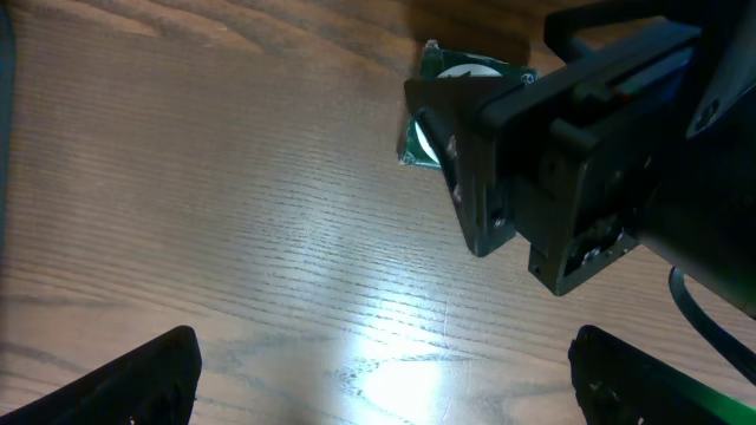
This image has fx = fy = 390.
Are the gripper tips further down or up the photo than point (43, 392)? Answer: Up
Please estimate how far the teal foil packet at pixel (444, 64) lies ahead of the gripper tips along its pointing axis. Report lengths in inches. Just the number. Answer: 5.4
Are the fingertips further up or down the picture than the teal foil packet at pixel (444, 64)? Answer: Down
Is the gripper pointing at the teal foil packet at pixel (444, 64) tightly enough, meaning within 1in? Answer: No
